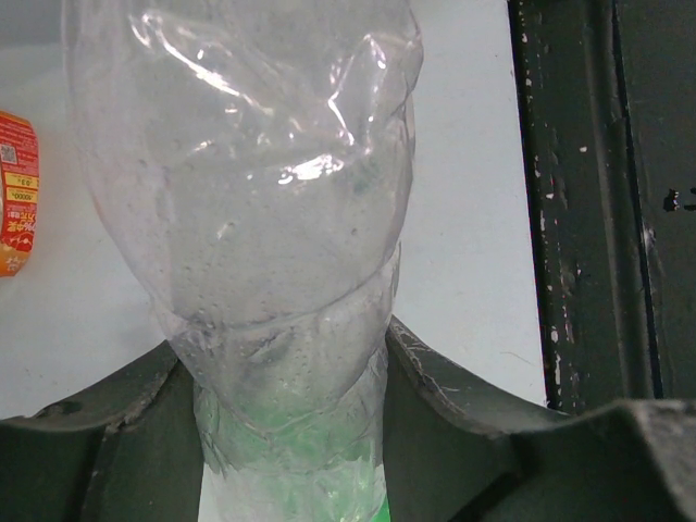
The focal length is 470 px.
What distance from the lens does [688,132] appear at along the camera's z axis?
32.4cm

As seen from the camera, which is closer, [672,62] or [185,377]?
[185,377]

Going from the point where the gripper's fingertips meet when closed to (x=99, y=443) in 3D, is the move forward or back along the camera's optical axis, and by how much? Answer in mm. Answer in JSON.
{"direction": "back", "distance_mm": 89}

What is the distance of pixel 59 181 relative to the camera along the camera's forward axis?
39.5 cm

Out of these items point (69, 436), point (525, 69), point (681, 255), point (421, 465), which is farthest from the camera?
point (525, 69)

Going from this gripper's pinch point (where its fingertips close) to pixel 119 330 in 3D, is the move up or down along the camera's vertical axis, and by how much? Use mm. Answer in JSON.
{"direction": "down", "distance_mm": 40}

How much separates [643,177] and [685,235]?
4.5cm

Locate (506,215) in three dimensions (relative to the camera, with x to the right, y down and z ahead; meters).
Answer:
(0.110, -0.032, 0.339)

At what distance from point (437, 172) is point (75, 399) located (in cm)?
30.7

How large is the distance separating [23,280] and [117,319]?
10.5 cm

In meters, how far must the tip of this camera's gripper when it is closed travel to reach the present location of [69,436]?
0.098

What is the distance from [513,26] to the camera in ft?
1.150

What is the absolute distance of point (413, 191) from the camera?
0.350 meters

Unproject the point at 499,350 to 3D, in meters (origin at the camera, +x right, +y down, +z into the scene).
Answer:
(0.103, 0.062, 0.332)

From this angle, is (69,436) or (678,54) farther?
(678,54)

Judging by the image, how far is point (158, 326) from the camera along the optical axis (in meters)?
0.370

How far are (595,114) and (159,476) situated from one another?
0.352 metres

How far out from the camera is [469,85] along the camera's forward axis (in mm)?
352

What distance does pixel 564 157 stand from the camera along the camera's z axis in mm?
336

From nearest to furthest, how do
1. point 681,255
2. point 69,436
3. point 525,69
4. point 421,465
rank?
point 69,436
point 421,465
point 681,255
point 525,69

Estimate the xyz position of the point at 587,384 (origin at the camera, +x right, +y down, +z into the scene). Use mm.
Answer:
(156, 81, 321)

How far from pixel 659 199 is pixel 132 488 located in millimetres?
353

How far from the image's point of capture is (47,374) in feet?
1.248

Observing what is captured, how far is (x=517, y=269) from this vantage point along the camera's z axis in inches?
13.20

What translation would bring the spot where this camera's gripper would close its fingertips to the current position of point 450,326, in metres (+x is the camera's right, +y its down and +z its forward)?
(0.088, 0.028, 0.190)

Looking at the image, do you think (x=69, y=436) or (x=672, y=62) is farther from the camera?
(x=672, y=62)

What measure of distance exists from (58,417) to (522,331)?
1.019 ft
